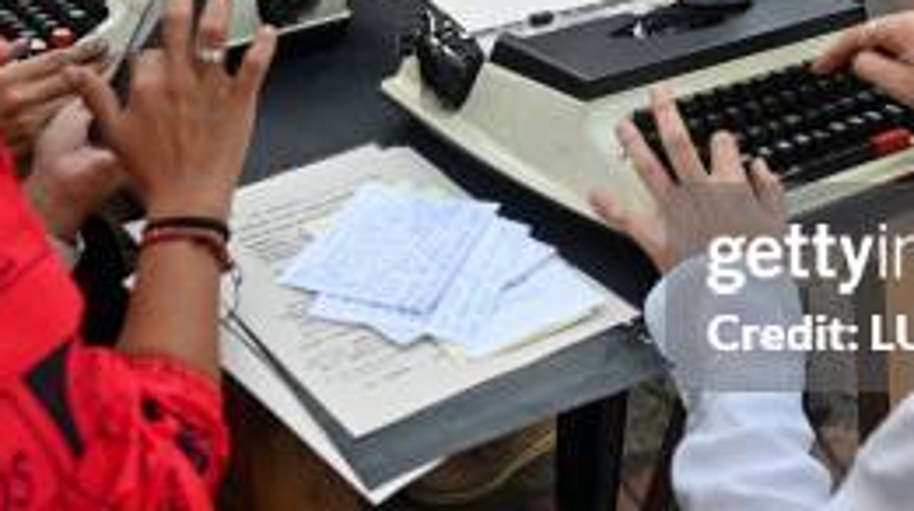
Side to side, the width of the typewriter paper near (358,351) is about 20 centimetres.
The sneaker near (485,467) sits 183 centimetres from the camera.
